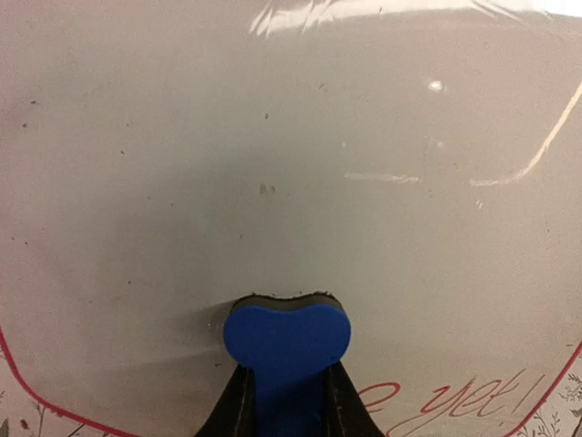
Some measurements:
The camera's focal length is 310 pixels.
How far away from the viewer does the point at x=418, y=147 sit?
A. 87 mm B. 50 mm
A
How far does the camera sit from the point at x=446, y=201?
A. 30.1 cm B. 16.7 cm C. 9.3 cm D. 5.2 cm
C
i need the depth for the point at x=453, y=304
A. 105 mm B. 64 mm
A
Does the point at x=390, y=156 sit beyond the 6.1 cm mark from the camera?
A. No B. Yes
B
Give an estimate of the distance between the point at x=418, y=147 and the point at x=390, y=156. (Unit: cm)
1.0 cm
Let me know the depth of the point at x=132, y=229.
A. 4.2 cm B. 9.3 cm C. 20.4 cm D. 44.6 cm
B
